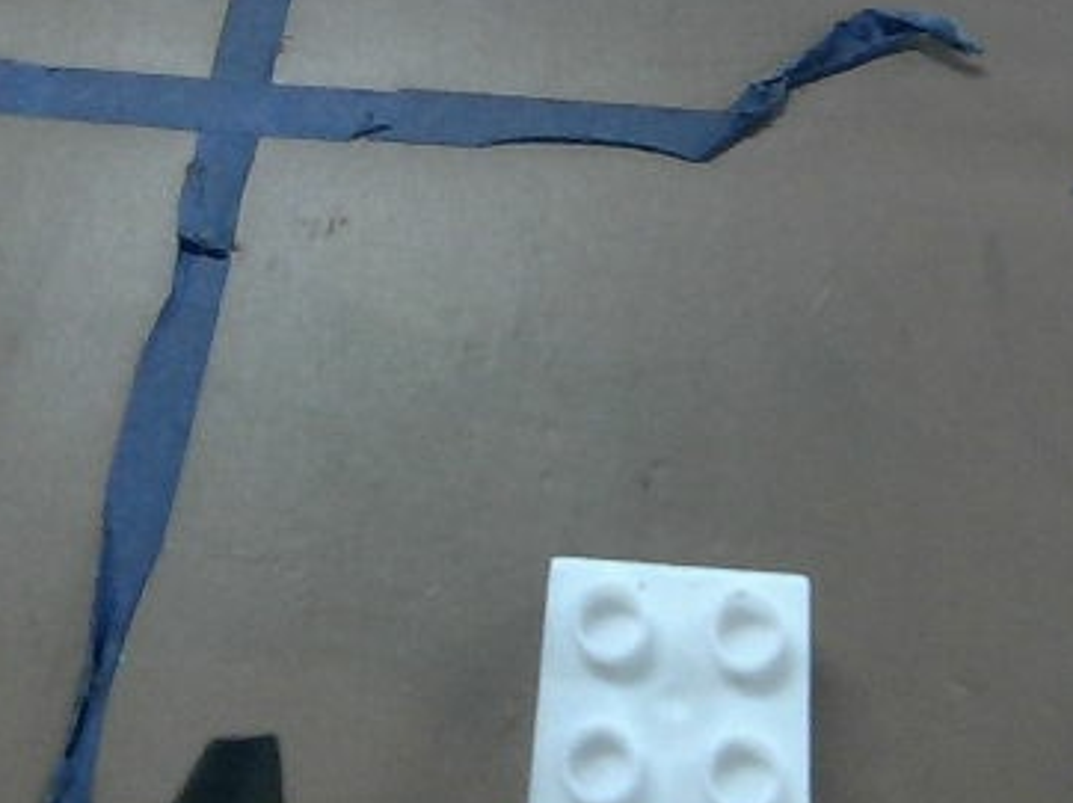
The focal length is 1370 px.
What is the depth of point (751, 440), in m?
0.197
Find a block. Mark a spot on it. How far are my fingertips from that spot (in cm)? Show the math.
Where the fingertips would meet: at (697, 775), depth ≈ 16.0 cm
Block: at (677, 668), depth ≈ 16.1 cm
Ahead = object depth - fingertip depth = 16.1 - 16.0 = 0.1 cm
Right of the fingertips ≈ -0.2 cm
Down from the fingertips ≈ -1.2 cm
Straight-line distance = sqrt(ahead^2 + right^2 + down^2) = sqrt(0.1^2 + (-0.2)^2 + (-1.2)^2) = 1.2 cm
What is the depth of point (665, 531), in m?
0.191
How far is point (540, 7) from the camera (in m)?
0.232
